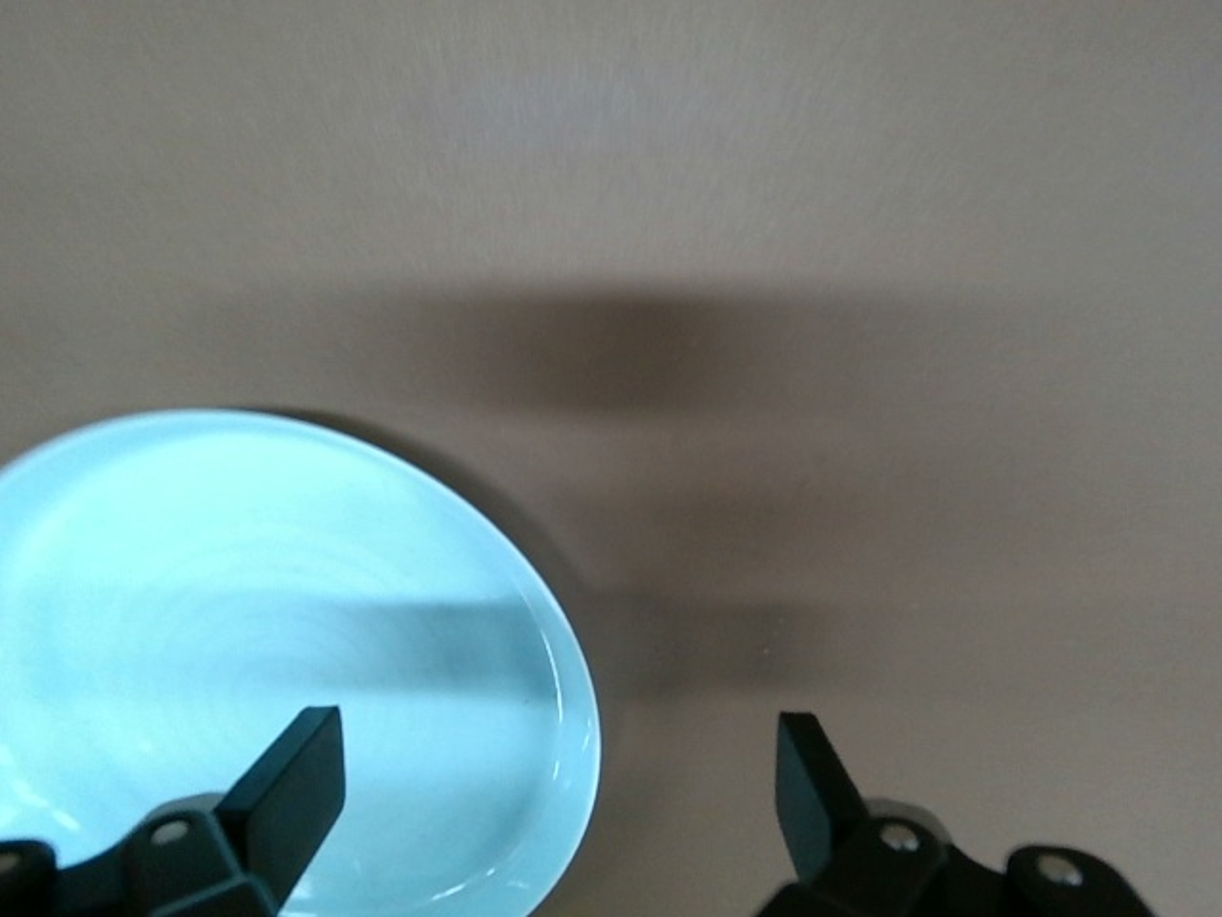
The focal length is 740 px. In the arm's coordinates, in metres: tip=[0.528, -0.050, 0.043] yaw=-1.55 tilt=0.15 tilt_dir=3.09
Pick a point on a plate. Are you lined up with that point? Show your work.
Plate: pixel (218, 572)
Going straight down, the gripper lands at: (576, 641)
Error right in the picture ≈ -0.099 m
Error up in the picture ≈ 0.019 m
Picture right, in the arm's axes = (cos(yaw), sin(yaw)) = (cos(-1.55), sin(-1.55)) = (0.021, -1.000)
Picture up, in the arm's axes = (-sin(yaw), cos(yaw)) = (1.000, 0.021)
Move = error right · picture right + error up · picture up = -0.099 · (0.021, -1.000) + 0.019 · (1.000, 0.021) = (0.017, 0.099) m
New position = tip + move = (0.528, -0.050) + (0.017, 0.099) = (0.545, 0.049) m
Distance to move = √(0.017² + 0.099²) = 0.100 m
Lined up (within 0.02 m)? 0.100 ≥ 0.02, so no
